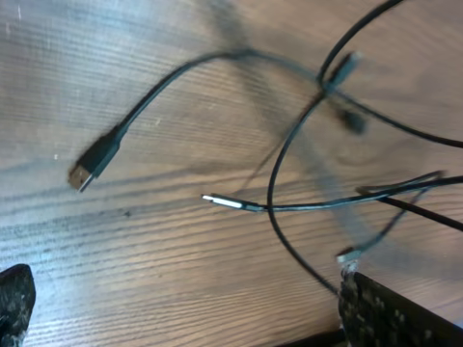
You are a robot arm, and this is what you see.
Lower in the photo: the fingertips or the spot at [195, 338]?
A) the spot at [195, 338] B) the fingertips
A)
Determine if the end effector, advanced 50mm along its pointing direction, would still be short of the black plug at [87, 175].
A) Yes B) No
A)
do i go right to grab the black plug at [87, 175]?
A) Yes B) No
B)
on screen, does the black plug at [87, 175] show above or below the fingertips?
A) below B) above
B)
